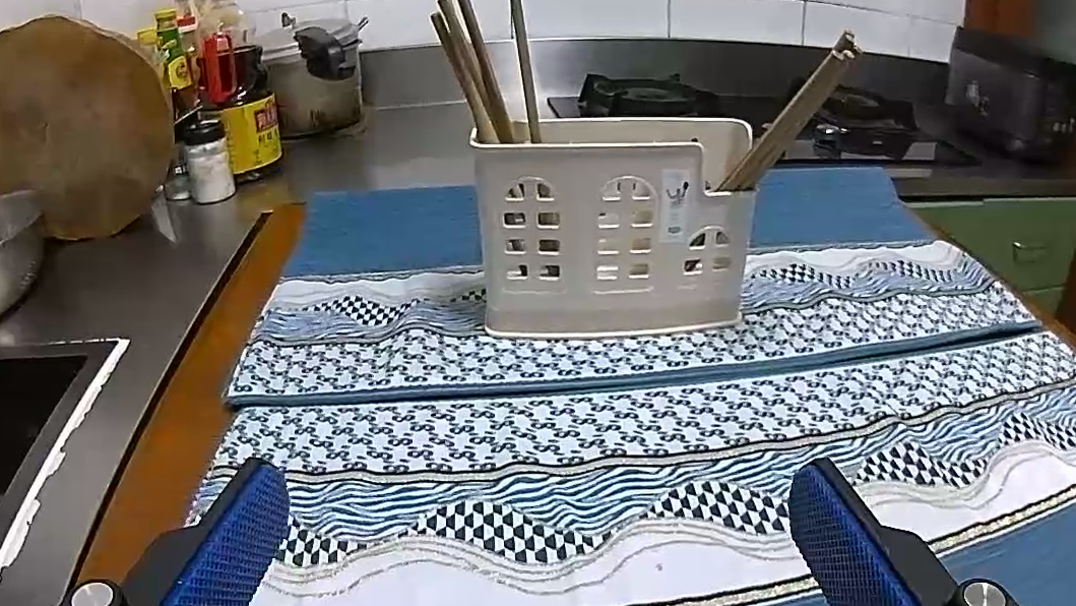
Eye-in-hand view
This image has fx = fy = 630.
Judging by eye, the round wooden chopping block is 0.589 meters from the camera.
The cream plastic utensil holder is approximately 0.186 meters in width.
